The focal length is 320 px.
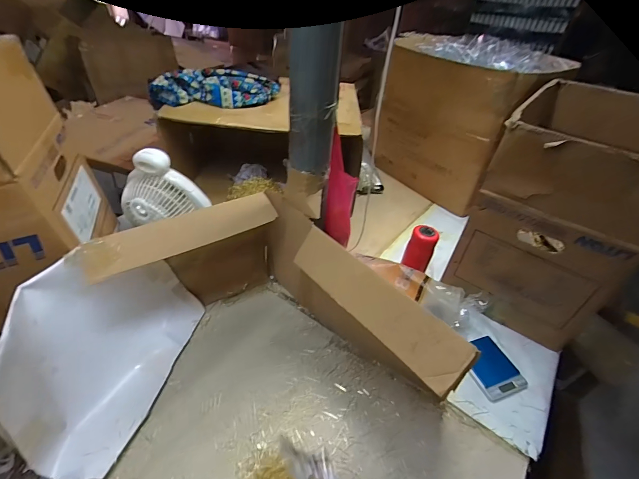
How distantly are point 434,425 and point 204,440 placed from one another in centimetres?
43.7

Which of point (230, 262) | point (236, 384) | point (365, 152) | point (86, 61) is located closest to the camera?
point (236, 384)

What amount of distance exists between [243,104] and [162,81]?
24.5 centimetres

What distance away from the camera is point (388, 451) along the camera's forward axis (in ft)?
1.95

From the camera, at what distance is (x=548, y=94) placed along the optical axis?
1087 mm

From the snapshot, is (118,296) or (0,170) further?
(118,296)

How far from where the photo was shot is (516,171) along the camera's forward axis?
0.68m

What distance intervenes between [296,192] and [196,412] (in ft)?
1.55

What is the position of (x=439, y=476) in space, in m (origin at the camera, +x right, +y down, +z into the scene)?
(0.210, 0.416, 0.568)

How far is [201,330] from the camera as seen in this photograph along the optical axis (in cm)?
75.8

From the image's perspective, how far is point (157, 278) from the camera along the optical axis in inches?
28.92

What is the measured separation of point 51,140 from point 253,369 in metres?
0.63

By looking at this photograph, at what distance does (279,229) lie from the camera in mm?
795

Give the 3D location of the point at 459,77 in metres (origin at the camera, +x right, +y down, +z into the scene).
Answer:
(0.465, -0.541, 1.080)

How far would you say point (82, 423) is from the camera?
574 millimetres

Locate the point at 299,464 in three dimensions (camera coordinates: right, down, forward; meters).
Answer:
(-0.026, 0.290, 0.418)

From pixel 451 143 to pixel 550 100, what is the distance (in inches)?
12.86

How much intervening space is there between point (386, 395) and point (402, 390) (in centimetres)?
3.9

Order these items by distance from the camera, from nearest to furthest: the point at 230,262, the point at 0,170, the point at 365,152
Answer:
the point at 0,170, the point at 230,262, the point at 365,152

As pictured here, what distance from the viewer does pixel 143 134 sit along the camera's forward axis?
1367mm

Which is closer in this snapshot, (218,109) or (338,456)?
(338,456)

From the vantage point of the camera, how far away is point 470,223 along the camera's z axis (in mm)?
791

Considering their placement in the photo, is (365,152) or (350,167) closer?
(350,167)
